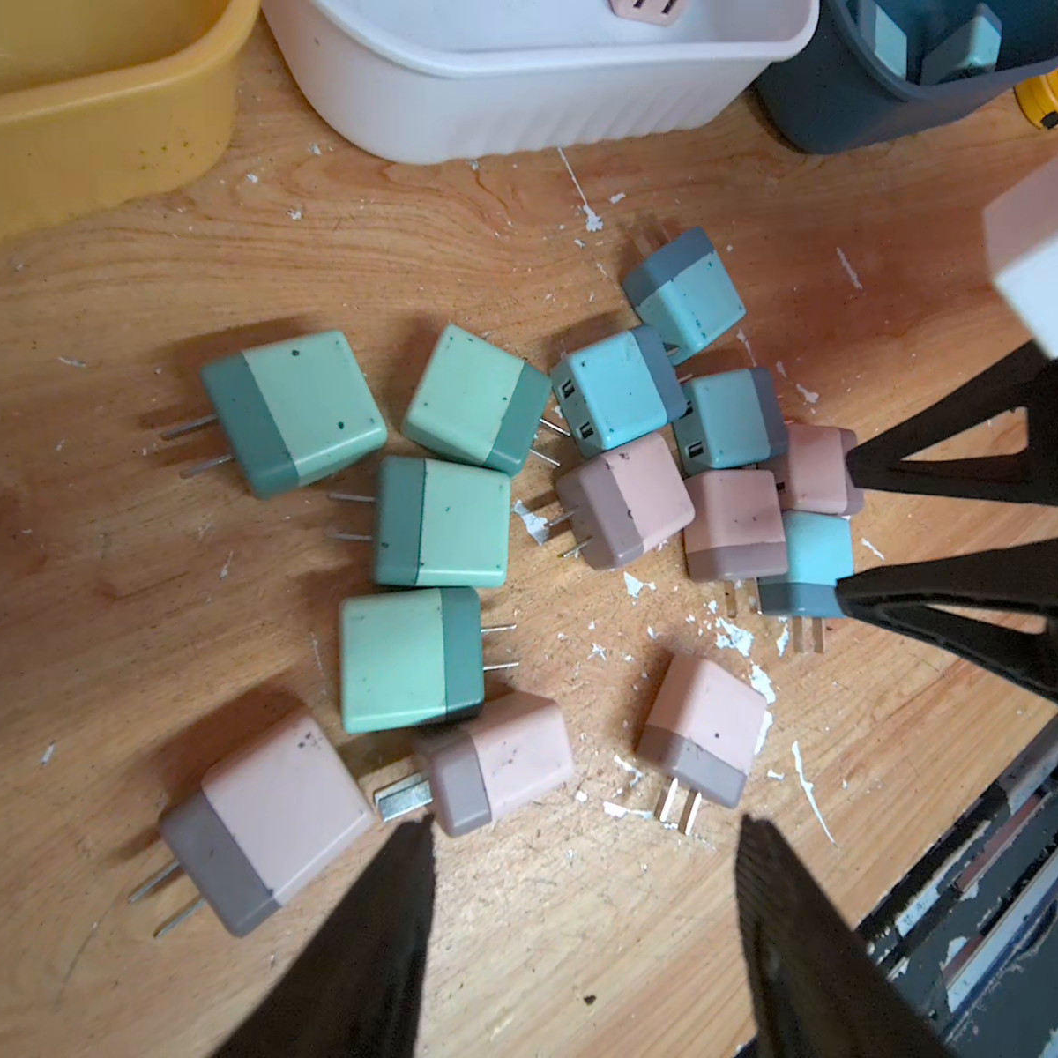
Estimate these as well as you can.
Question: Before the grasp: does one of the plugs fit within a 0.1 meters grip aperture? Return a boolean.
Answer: True

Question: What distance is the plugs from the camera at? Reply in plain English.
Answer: Approximately 0.204 meters.

